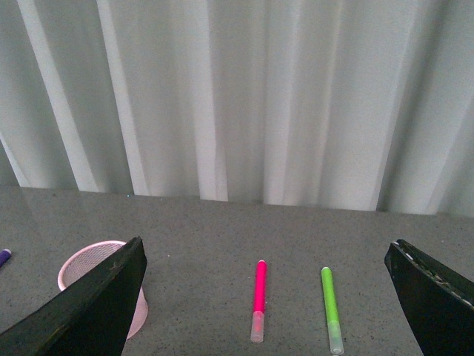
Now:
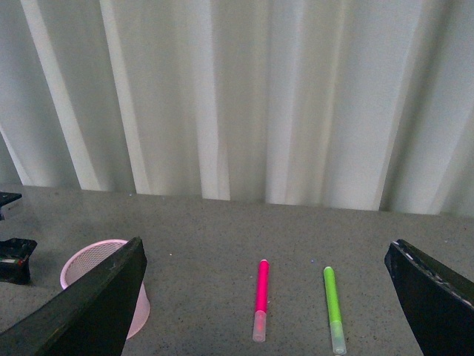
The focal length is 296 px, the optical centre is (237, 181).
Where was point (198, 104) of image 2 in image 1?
[196, 105]
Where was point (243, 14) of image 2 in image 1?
[240, 16]
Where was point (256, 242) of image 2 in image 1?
[254, 242]
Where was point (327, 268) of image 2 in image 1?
[325, 268]
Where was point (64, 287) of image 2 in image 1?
[61, 288]
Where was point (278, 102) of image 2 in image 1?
[276, 103]
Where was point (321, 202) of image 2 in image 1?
[318, 202]
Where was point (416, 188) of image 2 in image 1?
[413, 188]
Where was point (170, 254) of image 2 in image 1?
[168, 255]
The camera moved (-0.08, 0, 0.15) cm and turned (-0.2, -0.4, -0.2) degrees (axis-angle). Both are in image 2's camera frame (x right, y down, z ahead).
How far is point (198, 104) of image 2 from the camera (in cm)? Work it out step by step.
In image 1: (196, 105)
Lens distortion: small
Without the rotation = (196, 105) rotated by (0.2, 0.4, 0.2) degrees = (198, 104)
Shift in x = 198 - 198 = 0 px, too small to triangulate
Estimated depth: about 55.6 cm
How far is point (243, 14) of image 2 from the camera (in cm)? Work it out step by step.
In image 1: (240, 16)
Lens distortion: small
Without the rotation = (240, 16) rotated by (0.2, 0.4, 0.2) degrees = (243, 15)
Shift in y = 15 - 14 = 1 px, too small to triangulate
Estimated depth: about 49.4 cm
